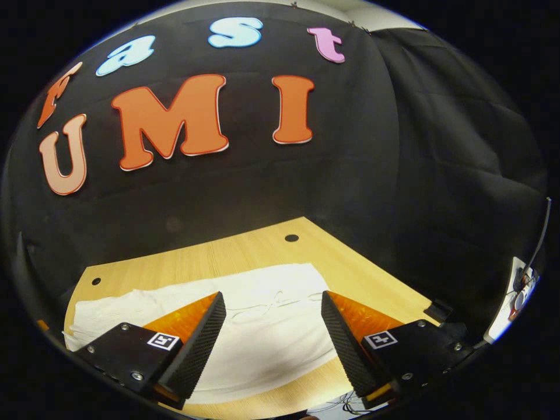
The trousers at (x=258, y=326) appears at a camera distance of 32.9cm.
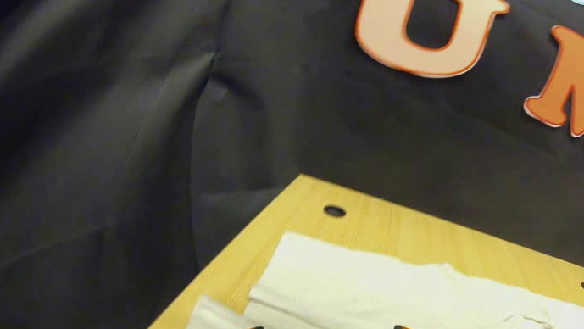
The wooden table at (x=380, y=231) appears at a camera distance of 61.8cm.
